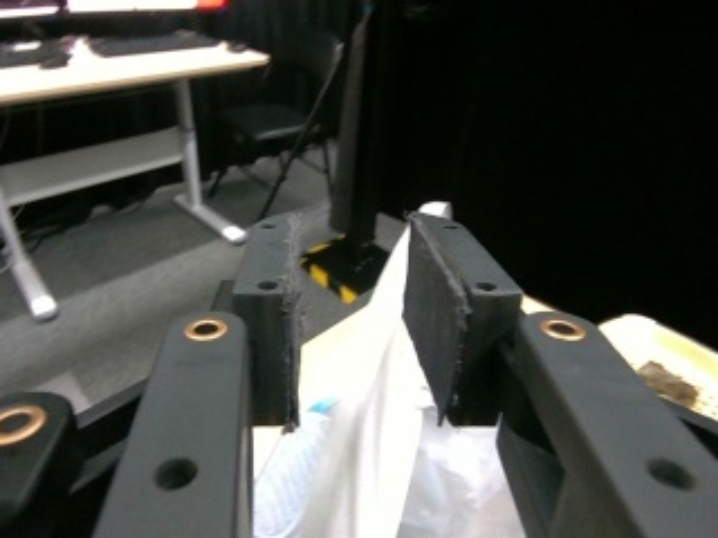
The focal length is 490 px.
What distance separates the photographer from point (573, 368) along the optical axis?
0.068 meters

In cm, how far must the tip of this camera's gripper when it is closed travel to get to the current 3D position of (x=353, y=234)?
167.8

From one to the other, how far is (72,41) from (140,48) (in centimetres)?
23.3

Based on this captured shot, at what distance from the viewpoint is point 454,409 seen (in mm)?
89

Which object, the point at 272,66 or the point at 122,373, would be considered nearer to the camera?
the point at 122,373

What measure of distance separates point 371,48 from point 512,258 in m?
0.743

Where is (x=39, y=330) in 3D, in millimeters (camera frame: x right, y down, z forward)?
(-1041, 201, 1502)

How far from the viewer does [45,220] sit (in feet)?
6.414

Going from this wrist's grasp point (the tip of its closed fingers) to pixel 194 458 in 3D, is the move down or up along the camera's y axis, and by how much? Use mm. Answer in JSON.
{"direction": "down", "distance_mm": 25}

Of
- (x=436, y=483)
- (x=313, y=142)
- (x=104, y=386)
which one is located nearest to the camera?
(x=436, y=483)

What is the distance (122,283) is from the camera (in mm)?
1747

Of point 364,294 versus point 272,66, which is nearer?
point 364,294

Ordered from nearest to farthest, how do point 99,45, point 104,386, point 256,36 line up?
point 104,386, point 99,45, point 256,36

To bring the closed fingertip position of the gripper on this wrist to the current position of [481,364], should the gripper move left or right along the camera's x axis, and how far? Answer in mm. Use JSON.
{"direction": "right", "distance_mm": 25}

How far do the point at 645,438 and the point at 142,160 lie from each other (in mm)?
2198

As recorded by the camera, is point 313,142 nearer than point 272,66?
No

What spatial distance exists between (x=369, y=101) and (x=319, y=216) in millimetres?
856

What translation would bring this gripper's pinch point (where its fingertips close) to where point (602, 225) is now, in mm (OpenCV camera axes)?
(597, -103, 1132)

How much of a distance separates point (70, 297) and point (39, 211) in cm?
54.2

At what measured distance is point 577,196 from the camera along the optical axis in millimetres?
1264

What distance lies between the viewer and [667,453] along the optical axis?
54mm

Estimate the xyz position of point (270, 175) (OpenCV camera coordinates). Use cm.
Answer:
(-48.4, -50.5, 261.5)

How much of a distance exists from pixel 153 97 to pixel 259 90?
1.820 ft

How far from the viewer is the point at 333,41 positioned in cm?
211.7

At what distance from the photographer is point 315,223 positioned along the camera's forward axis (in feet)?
7.306

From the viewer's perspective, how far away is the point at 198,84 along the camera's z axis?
2.146m

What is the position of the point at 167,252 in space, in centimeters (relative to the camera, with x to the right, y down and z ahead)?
(-79.0, -7.0, 194.8)
